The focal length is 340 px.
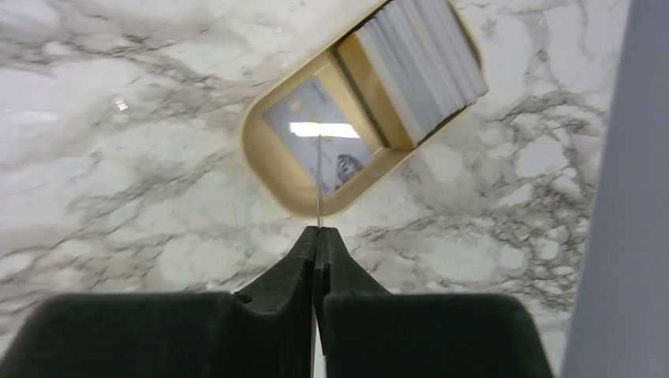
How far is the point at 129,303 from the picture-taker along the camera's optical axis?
3.3 cm

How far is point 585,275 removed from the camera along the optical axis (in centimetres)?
36.7

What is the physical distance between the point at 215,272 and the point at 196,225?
43 millimetres

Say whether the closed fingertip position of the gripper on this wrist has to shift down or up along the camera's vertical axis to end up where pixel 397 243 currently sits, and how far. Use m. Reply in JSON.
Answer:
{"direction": "down", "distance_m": 0.030}

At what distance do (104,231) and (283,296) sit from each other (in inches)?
10.03

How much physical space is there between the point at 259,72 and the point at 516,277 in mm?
317

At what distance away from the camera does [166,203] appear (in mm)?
271

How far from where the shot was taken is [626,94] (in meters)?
0.34

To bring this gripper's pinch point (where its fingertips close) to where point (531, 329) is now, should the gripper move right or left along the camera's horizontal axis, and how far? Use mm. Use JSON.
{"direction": "right", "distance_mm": 25}

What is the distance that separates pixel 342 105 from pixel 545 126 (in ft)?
0.66

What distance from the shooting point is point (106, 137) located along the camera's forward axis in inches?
10.00

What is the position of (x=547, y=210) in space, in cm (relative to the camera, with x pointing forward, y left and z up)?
(34.2, -21.3, -1.9)

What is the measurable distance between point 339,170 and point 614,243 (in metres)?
0.31

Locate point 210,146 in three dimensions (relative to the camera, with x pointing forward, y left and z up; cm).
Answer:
(27.0, 10.0, 3.5)

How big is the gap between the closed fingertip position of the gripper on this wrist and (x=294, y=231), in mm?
149

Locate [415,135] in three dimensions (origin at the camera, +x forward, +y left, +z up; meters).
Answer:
(0.240, -0.055, 0.039)

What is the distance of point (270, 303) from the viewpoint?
70 mm

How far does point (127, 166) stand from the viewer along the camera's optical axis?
0.26 m

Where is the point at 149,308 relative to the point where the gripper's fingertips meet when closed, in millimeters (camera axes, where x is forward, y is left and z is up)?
(-116, 11, 7)

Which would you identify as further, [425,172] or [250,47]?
[425,172]

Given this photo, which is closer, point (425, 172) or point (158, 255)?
point (158, 255)

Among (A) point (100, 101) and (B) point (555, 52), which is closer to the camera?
(A) point (100, 101)

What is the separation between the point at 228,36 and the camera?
0.26 m

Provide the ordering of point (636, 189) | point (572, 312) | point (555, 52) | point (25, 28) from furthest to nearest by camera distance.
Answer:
point (572, 312) > point (636, 189) > point (555, 52) > point (25, 28)

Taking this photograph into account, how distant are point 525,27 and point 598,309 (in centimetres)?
31.0

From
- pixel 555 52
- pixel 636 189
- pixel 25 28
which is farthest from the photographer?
pixel 636 189

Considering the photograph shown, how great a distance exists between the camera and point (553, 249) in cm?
35.3
